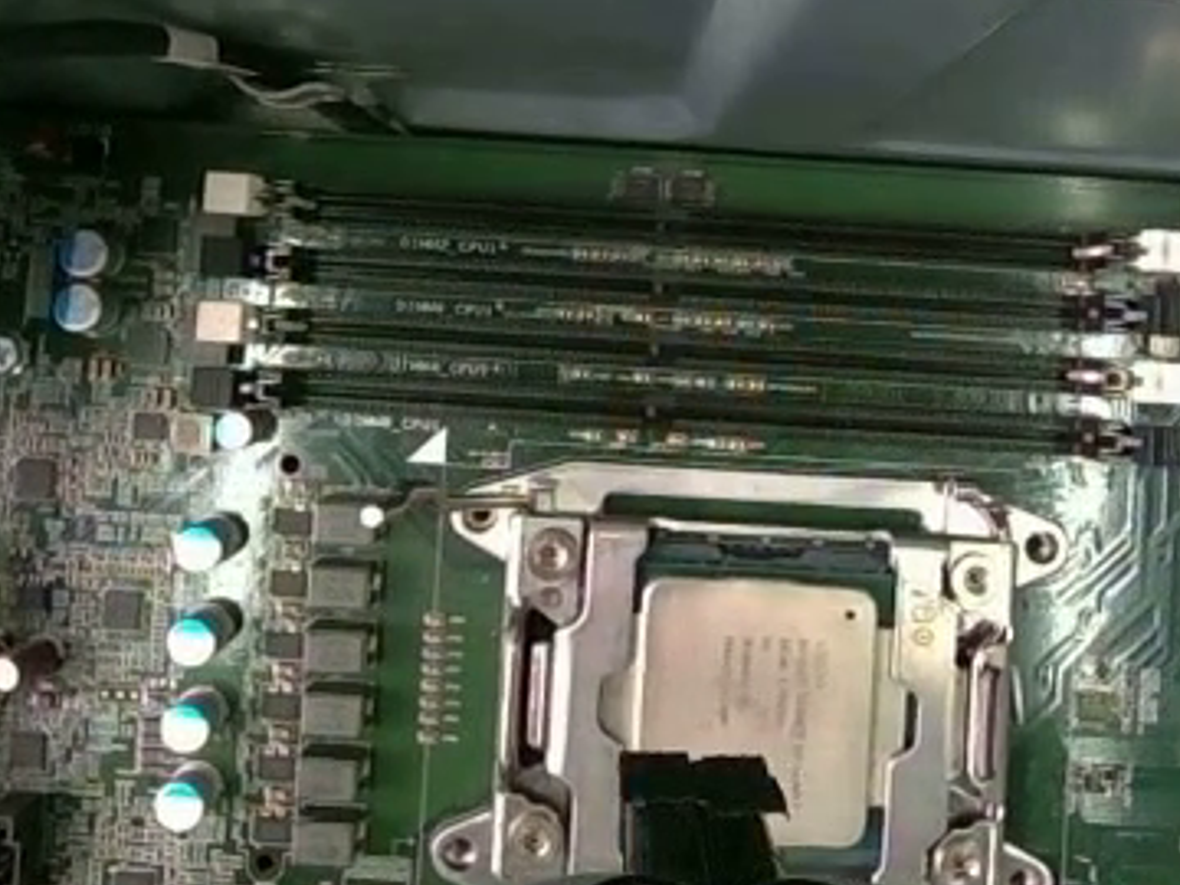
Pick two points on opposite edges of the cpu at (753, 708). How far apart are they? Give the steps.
Actual size ≈ 4.0 cm
Edge pixels: (632, 696), (880, 722)
Size in pixels = √((880 − 632)² + (722 − 696)²) = 249 px
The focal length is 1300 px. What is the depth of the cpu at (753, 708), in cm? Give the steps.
Depth = focal length × actual size ÷ size in pixels = 1300 × 4.0 ÷ 249 = 20.9 cm
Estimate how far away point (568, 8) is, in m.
0.150
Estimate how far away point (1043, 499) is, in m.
0.217
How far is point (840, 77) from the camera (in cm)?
16.0
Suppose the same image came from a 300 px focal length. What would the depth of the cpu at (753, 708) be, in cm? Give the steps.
Depth = focal length × actual size ÷ size in pixels = 300 × 4.0 ÷ 249 = 4.8 cm
